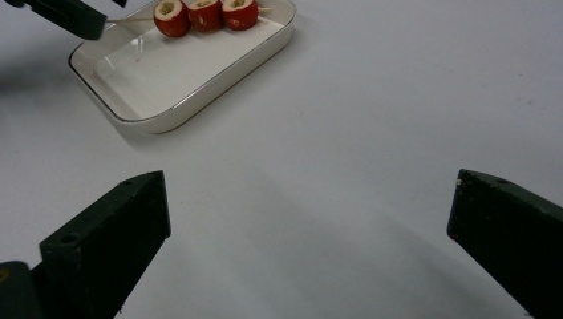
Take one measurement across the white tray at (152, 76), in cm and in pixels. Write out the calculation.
True size ≈ 13.3 cm
Opposite edges: (84, 87), (270, 56)
Size in pixels = sqrt((270 - 84)^2 + (87 - 56)^2) = 189 px
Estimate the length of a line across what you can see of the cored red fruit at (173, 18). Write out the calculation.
True size ≈ 2.6 cm
Opposite edges: (154, 18), (187, 18)
Size in pixels = 187 - 154 = 33 px
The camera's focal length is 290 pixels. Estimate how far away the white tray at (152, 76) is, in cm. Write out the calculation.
Distance = focal length * true size / size in pixels = 290 * 13.3 / 189 = 20.4 cm
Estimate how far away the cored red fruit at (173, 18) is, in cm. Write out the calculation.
Distance = focal length * true size / size in pixels = 290 * 2.6 / 33 = 22.8 cm
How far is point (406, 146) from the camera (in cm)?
14.4
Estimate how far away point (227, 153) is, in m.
0.164
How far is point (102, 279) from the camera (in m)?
0.060
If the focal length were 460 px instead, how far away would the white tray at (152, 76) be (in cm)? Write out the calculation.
Distance = focal length * true size / size in pixels = 460 * 13.3 / 189 = 32.4 cm
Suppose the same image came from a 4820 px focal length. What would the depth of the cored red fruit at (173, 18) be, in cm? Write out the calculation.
Distance = focal length * true size / size in pixels = 4820 * 2.6 / 33 = 379.8 cm
